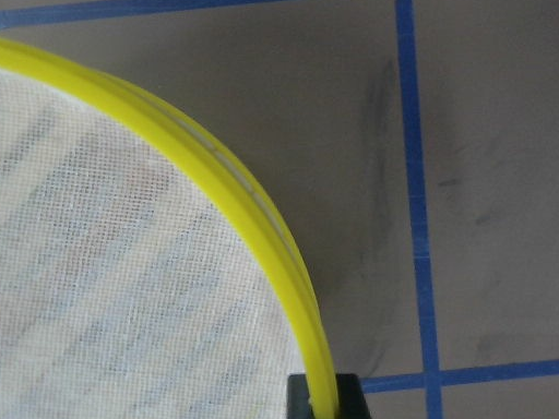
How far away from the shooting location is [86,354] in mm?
176

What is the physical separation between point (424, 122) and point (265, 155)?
9.3 centimetres

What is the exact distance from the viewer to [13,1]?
28.8 cm

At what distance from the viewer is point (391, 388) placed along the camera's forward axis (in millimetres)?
307

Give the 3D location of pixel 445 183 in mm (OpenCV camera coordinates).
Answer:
(98, -15, 294)

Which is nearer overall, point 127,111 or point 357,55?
point 127,111

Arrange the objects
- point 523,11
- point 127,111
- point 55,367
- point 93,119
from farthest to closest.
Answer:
1. point 523,11
2. point 55,367
3. point 93,119
4. point 127,111

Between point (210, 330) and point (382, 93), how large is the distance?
0.182 metres

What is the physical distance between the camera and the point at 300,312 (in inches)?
5.13

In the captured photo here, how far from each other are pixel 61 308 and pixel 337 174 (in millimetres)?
172

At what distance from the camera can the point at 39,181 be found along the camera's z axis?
0.164 m

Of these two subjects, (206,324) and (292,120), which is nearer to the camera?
(206,324)

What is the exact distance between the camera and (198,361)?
0.557ft

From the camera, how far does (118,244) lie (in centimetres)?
16.6

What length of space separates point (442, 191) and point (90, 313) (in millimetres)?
207

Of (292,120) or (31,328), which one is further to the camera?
(292,120)

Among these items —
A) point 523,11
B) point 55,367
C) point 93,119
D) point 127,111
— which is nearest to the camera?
point 127,111

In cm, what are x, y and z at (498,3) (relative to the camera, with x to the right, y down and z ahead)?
(12.4, -11.6, 28.4)

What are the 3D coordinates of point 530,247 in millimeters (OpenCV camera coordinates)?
(149, 22, 297)

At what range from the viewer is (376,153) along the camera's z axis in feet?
0.962

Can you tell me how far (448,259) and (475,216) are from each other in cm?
3.0

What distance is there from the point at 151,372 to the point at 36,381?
4.2 centimetres

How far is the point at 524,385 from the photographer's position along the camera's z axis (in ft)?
1.003
